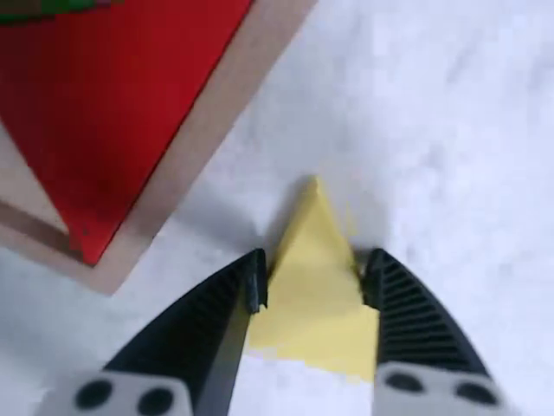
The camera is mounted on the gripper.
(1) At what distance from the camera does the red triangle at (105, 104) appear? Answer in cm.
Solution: 8.8 cm
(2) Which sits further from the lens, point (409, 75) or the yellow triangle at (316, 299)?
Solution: the yellow triangle at (316, 299)
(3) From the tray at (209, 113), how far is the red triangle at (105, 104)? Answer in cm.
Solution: 2.3 cm
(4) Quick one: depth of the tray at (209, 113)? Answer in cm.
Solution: 8.8 cm
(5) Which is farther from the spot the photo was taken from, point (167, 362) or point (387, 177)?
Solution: point (387, 177)
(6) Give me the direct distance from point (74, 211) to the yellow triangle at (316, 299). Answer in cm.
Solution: 7.6 cm
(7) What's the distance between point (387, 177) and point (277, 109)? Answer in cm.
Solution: 3.4 cm
